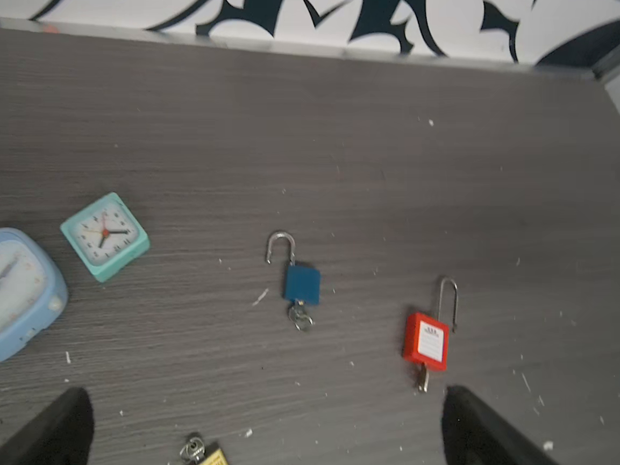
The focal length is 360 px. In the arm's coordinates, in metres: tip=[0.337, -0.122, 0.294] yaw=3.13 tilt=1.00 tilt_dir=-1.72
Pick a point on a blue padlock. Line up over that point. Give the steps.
Blue padlock: at (301, 278)
Spot straight below the gripper: (195, 424)
Offset right in the picture: about 0.101 m
Offset up in the picture: about 0.128 m
Picture right, in the arm's axes = (cos(yaw), sin(yaw)) = (cos(3.13), sin(3.13)) = (-1.000, 0.012)
Picture up, in the arm's axes = (-sin(yaw), cos(yaw)) = (-0.012, -1.000)
Move = offset right * picture right + offset up * picture up = 0.101 * (-1.000, 0.012) + 0.128 * (-0.012, -1.000) = (-0.103, -0.127) m
Target = tip + move = (0.337, -0.122) + (-0.103, -0.127) = (0.234, -0.249) m
Length of the move = sqrt((-0.103)^2 + (-0.127)^2) = 0.164 m
Lined up before the move (within 0.02 m)? 0.164 >= 0.02, so no
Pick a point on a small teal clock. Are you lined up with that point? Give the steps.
Small teal clock: at (104, 233)
Spot straight below the gripper: (195, 424)
Offset right in the picture: about -0.103 m
Offset up in the picture: about 0.151 m
Picture right, in the arm's axes = (cos(yaw), sin(yaw)) = (cos(3.13), sin(3.13)) = (-1.000, 0.012)
Picture up, in the arm's axes = (-sin(yaw), cos(yaw)) = (-0.012, -1.000)
Move = offset right * picture right + offset up * picture up = -0.103 * (-1.000, 0.012) + 0.151 * (-0.012, -1.000) = (0.101, -0.152) m
Target = tip + move = (0.337, -0.122) + (0.101, -0.152) = (0.438, -0.274) m
Length of the move = sqrt(0.101^2 + (-0.152)^2) = 0.182 m
Lined up (within 0.02 m)? 0.182 >= 0.02, so no
